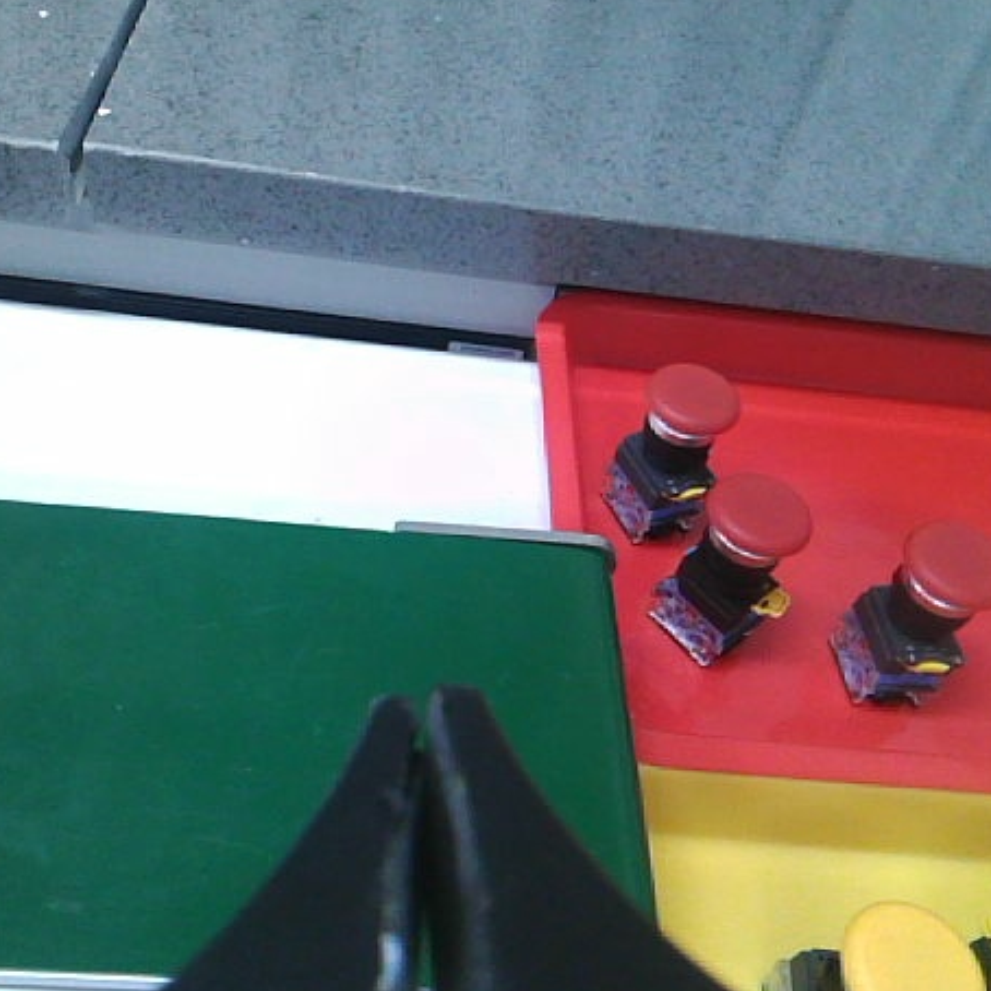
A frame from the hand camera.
<question>Tell me the gap between the fingertips and the yellow button at <913, 978>.
Options: 5 inches | 9 inches | 3 inches | 2 inches</question>
<answer>9 inches</answer>
<question>Side offset from my fingertips to the yellow tray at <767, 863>?
Options: left 5 inches | right 5 inches</question>
<answer>right 5 inches</answer>
<question>How far should I advance the hand so its fingertips are level with the yellow tray?
Options: 5 inches | 8 inches</question>
<answer>8 inches</answer>
<question>In the gripper frame, how far must I translate up or down so I'm aligned with the yellow tray?
Options: down 7 inches | up 7 inches</question>
<answer>down 7 inches</answer>
